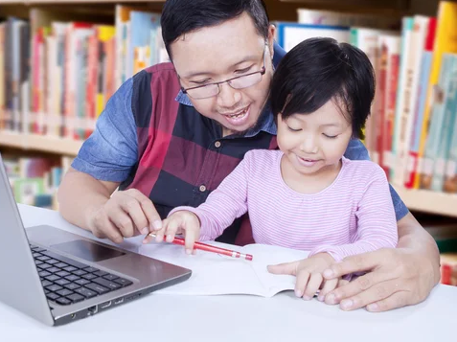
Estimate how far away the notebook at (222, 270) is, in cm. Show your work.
Edges: (137, 250), (307, 255)
Physical size ≈ 21.1 cm
Apparent size = √((307 - 137)² + (255 - 250)²) = 170 px
Focal length ≈ 670 px
Distance from the camera = focal length · physical size / apparent size = 670 · 21.1 / 170 = 83.2 cm
